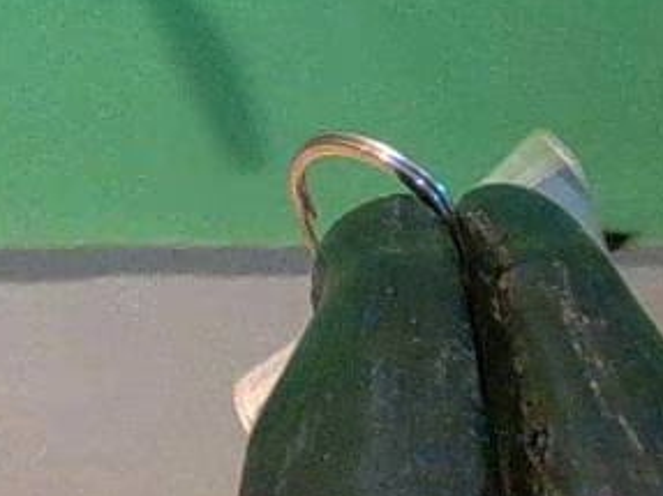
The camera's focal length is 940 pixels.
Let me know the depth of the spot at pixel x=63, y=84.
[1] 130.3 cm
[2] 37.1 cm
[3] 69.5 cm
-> 2
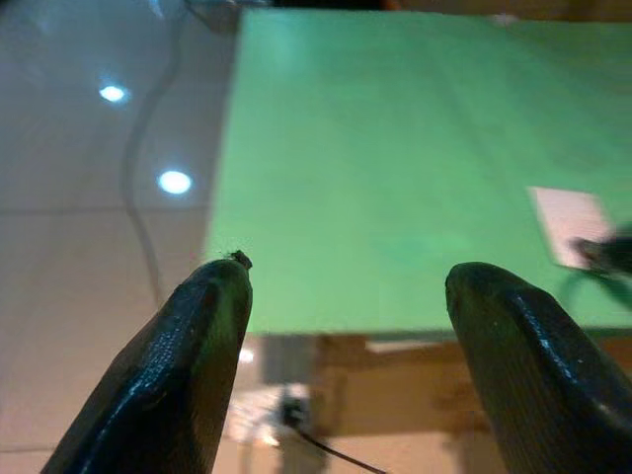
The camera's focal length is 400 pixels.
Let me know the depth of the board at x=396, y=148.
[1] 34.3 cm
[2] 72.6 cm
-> 1
